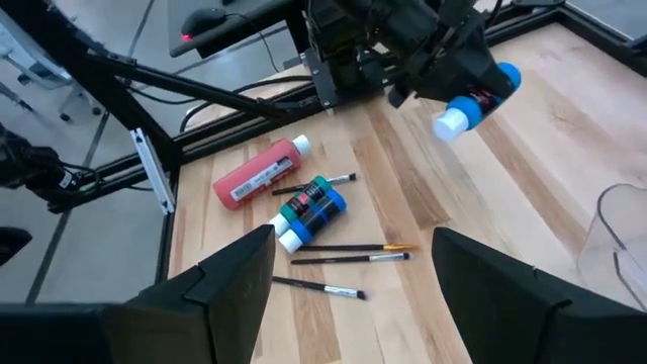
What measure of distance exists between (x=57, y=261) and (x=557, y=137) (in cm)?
238.6

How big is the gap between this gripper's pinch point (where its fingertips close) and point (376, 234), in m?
0.323

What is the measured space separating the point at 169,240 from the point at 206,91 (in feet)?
0.811

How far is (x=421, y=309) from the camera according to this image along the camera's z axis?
354 millimetres

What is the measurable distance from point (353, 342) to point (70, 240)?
2.229 meters

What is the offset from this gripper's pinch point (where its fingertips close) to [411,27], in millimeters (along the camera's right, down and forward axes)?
(73, -166, 200)

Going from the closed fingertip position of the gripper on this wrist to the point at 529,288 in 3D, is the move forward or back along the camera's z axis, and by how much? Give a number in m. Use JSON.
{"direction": "back", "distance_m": 0.044}

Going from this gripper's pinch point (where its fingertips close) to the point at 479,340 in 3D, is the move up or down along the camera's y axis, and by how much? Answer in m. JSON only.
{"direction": "down", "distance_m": 0.020}

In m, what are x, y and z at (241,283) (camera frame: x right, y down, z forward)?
(-0.019, 0.023, 0.075)

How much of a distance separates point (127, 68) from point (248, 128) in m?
0.209

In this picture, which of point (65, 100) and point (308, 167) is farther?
point (65, 100)

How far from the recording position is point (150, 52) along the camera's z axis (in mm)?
3097

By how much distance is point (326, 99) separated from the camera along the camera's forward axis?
0.580 m

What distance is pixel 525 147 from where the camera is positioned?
1.423ft

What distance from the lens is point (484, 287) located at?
0.252ft

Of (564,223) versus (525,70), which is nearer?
(564,223)

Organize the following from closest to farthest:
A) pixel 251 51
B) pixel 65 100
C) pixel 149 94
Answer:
pixel 149 94
pixel 251 51
pixel 65 100

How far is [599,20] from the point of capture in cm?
50.7

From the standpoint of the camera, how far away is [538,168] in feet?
1.348

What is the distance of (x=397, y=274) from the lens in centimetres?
38.4

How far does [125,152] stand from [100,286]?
1057mm

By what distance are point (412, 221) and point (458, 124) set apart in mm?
155

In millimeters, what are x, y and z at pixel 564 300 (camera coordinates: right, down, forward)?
(45, 22, 60)

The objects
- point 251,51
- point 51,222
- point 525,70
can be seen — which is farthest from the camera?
point 251,51

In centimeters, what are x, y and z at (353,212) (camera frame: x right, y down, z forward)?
(4.1, 4.0, 45.4)

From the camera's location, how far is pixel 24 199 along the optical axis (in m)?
2.353

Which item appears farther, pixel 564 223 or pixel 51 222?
pixel 51 222
